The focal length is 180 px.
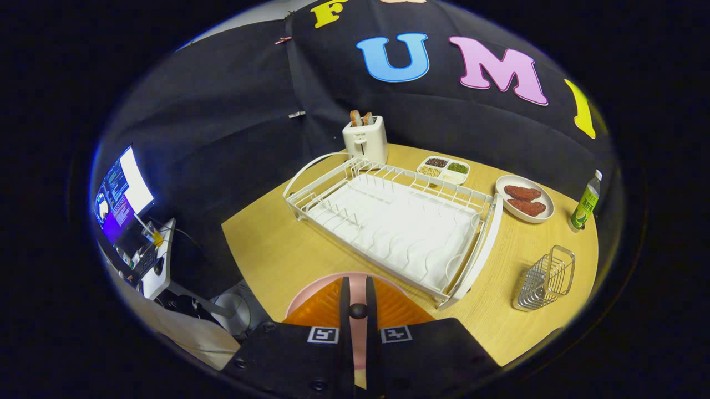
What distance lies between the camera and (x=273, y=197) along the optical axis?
54.2cm

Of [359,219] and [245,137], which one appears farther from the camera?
[245,137]

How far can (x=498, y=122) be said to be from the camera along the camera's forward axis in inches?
16.84

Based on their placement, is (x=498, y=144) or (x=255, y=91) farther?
(x=255, y=91)

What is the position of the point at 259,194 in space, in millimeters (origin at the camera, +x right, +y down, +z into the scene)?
(-538, -74, 876)

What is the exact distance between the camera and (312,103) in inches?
32.08

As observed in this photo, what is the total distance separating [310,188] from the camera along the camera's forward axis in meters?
0.42

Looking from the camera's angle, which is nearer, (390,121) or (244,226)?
(244,226)

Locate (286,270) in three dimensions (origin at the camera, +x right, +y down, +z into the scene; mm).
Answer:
(-143, 144, 316)

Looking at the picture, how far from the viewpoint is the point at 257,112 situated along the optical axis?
693mm

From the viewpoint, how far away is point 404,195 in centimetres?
43.6

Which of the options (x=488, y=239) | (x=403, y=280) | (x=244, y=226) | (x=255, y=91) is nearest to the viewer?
(x=488, y=239)

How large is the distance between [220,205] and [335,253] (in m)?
0.79

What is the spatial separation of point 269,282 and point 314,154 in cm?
87.2

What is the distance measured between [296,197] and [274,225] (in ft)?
0.37

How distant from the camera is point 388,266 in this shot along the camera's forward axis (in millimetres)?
267

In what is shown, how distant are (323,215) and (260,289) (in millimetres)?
241

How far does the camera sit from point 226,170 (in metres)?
0.70

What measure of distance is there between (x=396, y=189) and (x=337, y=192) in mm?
158

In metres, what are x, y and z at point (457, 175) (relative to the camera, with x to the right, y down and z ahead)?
(0.287, -0.105, 0.470)

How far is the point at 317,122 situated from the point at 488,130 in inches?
33.32

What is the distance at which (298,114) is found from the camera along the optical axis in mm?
837

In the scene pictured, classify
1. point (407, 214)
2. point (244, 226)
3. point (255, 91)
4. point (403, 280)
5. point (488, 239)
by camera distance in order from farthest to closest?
point (255, 91) → point (244, 226) → point (407, 214) → point (403, 280) → point (488, 239)
